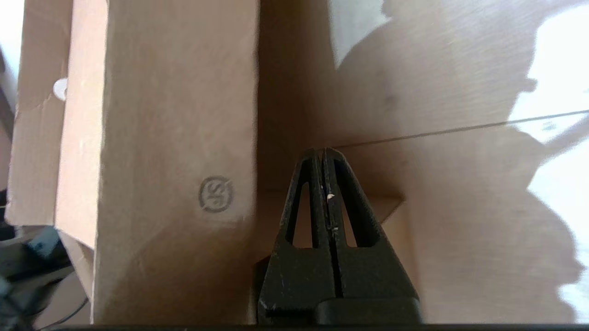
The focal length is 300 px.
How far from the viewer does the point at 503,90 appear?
131 mm

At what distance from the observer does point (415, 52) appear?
15.1cm

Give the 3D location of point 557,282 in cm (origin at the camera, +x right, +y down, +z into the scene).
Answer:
(12.2, 5.4, 13.7)

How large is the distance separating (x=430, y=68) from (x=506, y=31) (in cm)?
3.3

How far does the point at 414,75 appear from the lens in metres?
0.15

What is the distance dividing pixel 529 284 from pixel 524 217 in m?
0.04

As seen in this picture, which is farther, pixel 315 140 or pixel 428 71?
pixel 315 140

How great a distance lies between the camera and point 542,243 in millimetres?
137

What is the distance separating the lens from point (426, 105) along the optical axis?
155 mm

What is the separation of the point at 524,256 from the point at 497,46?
100 millimetres

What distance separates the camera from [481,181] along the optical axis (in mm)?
147

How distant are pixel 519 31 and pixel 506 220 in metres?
0.09

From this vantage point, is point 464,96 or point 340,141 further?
point 340,141

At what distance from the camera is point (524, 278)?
5.74 inches

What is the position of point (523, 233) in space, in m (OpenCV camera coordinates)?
(0.109, 0.032, 0.141)

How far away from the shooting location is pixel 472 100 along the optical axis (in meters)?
0.14

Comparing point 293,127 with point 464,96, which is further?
point 293,127
